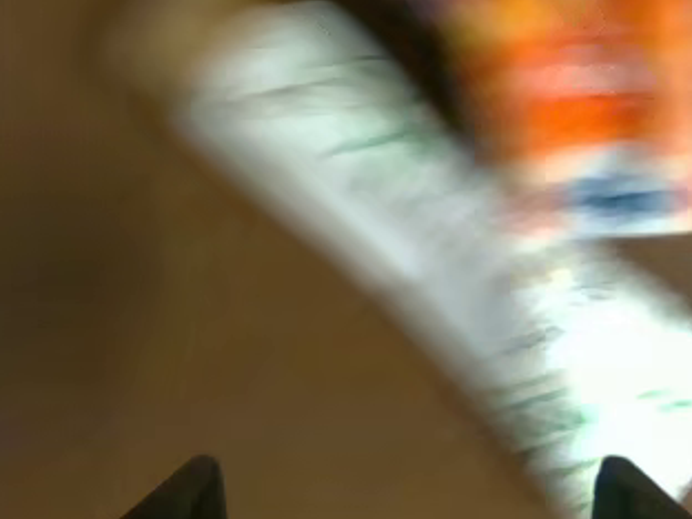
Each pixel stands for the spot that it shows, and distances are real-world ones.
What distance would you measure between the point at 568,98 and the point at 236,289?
14.0cm

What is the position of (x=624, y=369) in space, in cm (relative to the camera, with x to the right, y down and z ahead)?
(8.4, 3.3, 21.2)

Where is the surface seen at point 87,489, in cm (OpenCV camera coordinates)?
(-9.9, 8.8, 28.7)

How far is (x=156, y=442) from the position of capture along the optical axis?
11.03 inches

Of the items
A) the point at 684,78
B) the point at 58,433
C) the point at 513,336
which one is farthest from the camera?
the point at 58,433

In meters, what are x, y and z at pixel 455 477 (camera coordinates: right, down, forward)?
(0.039, 0.077, 0.255)

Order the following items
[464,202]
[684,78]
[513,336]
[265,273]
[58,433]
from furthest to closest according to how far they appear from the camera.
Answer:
[58,433] > [265,273] > [513,336] > [464,202] > [684,78]

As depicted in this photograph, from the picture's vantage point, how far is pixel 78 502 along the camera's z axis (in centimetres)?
28.8

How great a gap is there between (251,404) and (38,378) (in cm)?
8.7

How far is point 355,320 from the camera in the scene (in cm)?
26.1

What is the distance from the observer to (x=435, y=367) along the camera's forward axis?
0.837 feet

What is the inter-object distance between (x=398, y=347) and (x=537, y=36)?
0.118m

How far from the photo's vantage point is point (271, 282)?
268mm

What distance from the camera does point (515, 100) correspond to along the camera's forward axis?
0.200 meters

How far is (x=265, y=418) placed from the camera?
270mm

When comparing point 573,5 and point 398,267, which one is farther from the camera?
point 398,267

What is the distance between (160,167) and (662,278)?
18.6 cm

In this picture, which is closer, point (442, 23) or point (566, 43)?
point (566, 43)

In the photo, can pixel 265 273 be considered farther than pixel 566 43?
Yes

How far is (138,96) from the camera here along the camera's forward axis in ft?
0.913

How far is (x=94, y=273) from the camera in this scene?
0.932 ft

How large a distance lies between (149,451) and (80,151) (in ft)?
0.386

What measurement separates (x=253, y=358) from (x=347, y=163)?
0.085 meters
